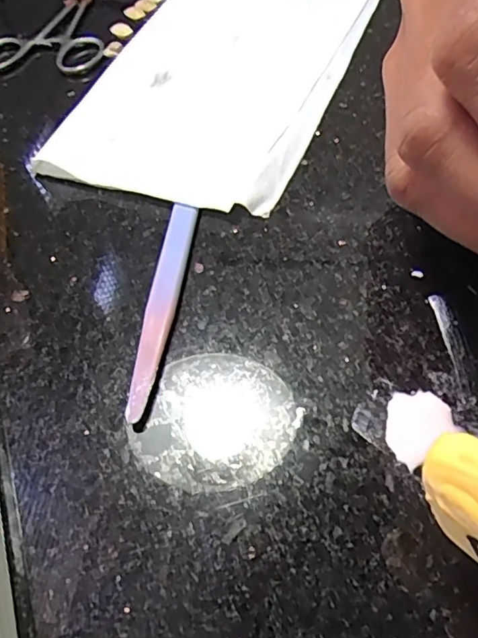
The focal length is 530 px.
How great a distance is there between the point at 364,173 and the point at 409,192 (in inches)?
2.44

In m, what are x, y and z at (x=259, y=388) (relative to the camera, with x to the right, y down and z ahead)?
(0.006, 0.020, 0.150)

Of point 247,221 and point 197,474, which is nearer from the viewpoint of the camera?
point 197,474

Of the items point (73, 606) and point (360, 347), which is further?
point (360, 347)

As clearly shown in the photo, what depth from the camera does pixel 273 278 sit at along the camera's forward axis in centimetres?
17.2

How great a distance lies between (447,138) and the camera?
0.377 ft

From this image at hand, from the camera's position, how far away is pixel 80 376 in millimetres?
159

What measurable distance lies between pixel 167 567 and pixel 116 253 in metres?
0.105

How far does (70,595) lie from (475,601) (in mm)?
92

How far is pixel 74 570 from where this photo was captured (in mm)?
128

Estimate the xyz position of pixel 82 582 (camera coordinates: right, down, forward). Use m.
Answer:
(-0.038, 0.063, 0.127)

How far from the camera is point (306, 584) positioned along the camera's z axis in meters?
0.121

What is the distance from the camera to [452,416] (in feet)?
0.457

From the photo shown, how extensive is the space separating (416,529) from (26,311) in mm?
134

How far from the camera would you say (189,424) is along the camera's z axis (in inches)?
5.77

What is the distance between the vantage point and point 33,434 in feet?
0.492

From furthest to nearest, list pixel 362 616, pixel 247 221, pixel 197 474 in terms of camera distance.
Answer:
pixel 247 221 > pixel 197 474 > pixel 362 616

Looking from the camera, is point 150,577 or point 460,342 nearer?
point 150,577

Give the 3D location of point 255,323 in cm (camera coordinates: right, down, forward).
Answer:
(0.5, 0.1, 16.3)

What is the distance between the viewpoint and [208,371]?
155 millimetres

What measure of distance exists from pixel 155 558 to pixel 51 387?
60 millimetres

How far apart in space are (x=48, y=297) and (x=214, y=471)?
3.34 inches

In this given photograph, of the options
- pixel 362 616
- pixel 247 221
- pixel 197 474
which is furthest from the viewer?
pixel 247 221
